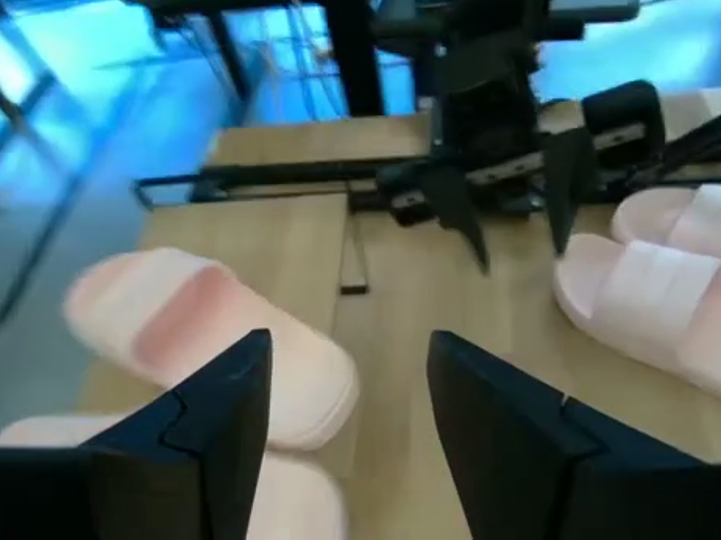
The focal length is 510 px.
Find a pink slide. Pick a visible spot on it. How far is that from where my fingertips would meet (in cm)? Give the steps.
Where the fingertips would meet: pixel (353, 352), depth ~ 11.0 cm
Pink slide: pixel (643, 295), depth ~ 42.0 cm
Ahead = object depth - fingertip depth = 42.0 - 11.0 = 31.0 cm
Right of the fingertips ~ 27.2 cm
Down from the fingertips ~ 0.7 cm
Distance = sqrt(ahead**2 + right**2 + down**2) = sqrt(31.0**2 + 27.2**2 + 0.7**2) = 41.2 cm
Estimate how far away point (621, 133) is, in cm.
33.8
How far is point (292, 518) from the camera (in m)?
0.28
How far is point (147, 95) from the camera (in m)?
2.75
